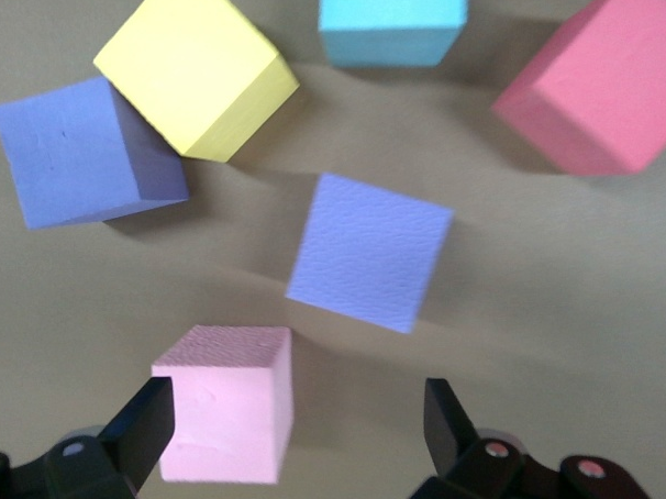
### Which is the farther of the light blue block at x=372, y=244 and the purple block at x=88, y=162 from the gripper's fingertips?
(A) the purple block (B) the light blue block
A

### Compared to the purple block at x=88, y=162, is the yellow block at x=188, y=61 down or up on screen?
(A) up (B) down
A

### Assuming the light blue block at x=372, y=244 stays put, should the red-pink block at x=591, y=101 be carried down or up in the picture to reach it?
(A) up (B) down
B

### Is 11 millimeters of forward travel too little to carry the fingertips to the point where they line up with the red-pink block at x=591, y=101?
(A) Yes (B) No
A

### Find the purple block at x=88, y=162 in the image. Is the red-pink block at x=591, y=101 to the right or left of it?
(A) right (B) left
A

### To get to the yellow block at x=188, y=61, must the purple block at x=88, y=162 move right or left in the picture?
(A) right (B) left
A

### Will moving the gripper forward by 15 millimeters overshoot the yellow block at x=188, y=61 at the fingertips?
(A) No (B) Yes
A

